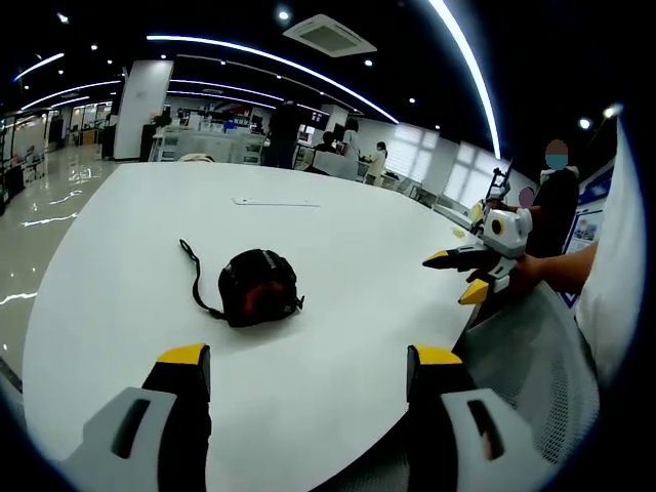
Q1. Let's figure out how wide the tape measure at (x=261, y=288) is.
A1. roughly 8.6 cm

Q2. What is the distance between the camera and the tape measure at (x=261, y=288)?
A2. roughly 21.2 cm

